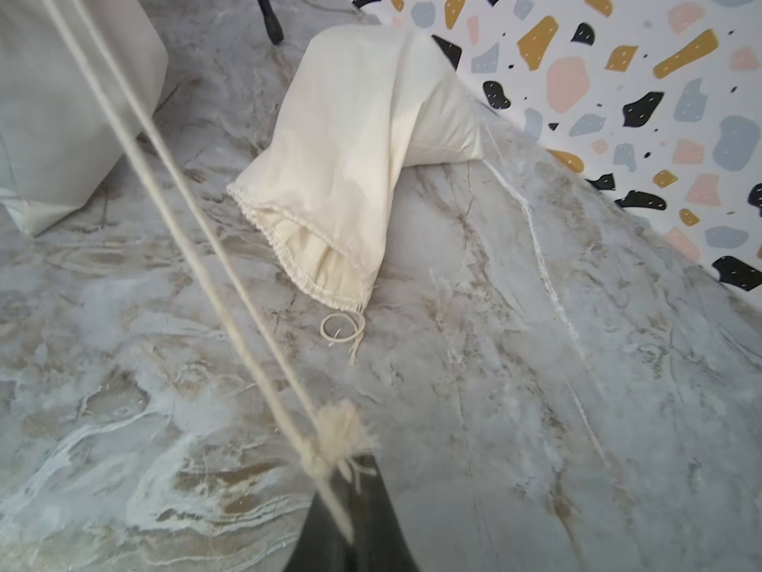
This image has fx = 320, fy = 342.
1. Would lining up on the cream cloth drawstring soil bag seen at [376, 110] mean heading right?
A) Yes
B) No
A)
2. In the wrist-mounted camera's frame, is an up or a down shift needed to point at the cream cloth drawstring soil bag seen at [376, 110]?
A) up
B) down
A)
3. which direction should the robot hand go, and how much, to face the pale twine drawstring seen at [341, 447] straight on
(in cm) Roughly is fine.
0 centimeters left; 1 centimeter up.
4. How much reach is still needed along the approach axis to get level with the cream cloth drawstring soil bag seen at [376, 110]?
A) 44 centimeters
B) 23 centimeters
B)
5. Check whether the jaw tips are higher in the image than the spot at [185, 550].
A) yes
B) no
A)
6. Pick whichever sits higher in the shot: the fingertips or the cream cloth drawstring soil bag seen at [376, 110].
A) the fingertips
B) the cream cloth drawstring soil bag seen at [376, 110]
B)
